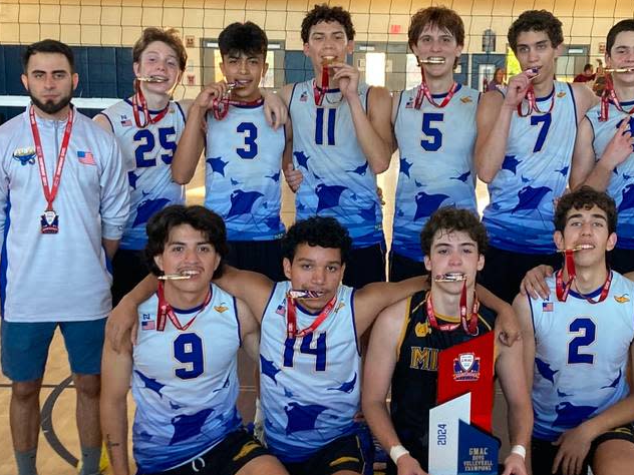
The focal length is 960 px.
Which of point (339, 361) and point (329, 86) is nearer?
point (339, 361)

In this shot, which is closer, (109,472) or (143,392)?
(143,392)

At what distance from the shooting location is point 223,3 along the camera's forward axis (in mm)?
18040

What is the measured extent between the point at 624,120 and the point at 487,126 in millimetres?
592

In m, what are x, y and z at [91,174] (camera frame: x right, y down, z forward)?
(-0.88, -0.24, 3.89)

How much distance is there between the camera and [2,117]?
20.1 metres

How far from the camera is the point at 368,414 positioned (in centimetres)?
324

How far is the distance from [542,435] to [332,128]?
1671 mm

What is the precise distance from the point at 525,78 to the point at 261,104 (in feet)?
3.94

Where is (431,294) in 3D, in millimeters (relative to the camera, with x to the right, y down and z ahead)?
(396, 196, 3273)

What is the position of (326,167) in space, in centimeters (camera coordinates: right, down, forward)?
(5, -31, 433)

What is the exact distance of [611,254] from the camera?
412cm

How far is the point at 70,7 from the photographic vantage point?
18.6 meters

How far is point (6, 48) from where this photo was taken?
19.2 metres

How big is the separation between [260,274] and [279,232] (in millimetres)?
521

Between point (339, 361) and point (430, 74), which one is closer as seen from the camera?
point (339, 361)

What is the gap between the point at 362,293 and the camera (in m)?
3.47

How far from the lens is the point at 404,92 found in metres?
4.24

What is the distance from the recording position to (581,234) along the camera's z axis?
3.27 meters

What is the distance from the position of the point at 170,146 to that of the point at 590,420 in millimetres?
2178

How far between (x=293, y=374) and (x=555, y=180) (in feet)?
4.81
